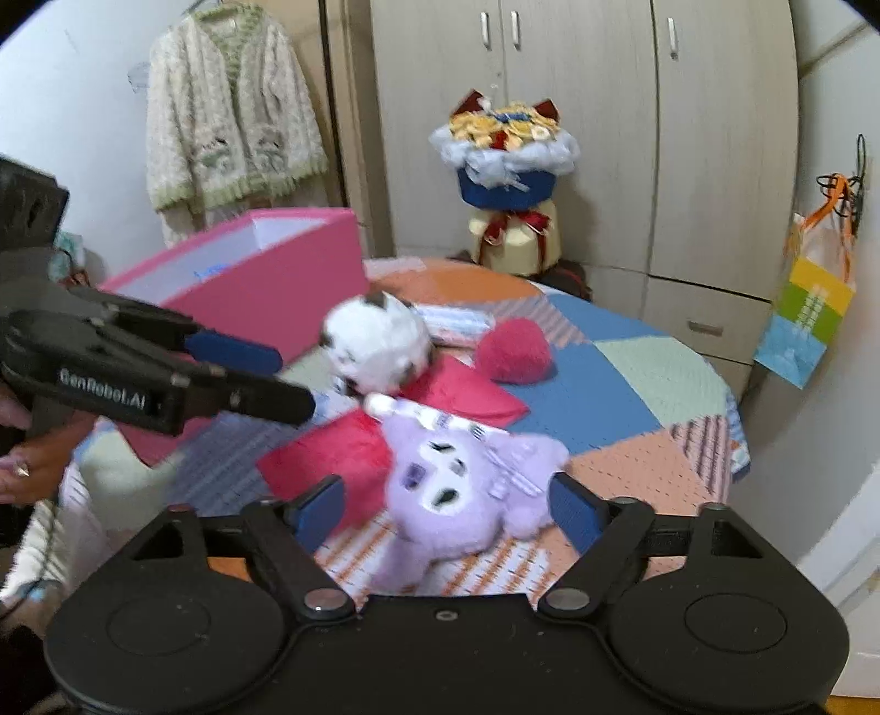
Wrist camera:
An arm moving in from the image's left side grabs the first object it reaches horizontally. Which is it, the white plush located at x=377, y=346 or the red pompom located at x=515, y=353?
the white plush
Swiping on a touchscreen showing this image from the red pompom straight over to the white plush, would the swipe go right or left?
left
